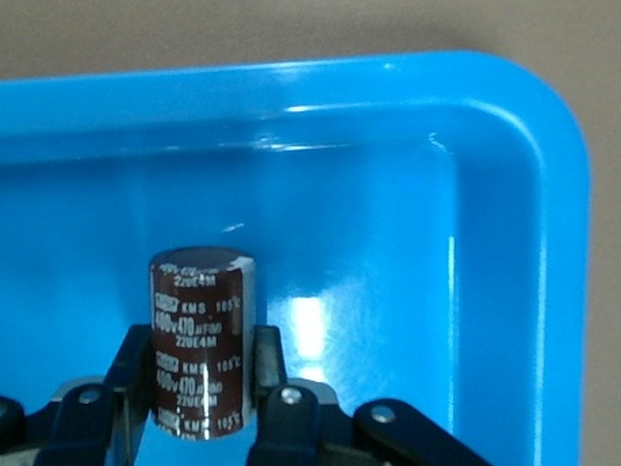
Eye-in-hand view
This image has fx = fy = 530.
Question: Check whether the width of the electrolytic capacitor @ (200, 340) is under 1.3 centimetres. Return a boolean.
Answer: False

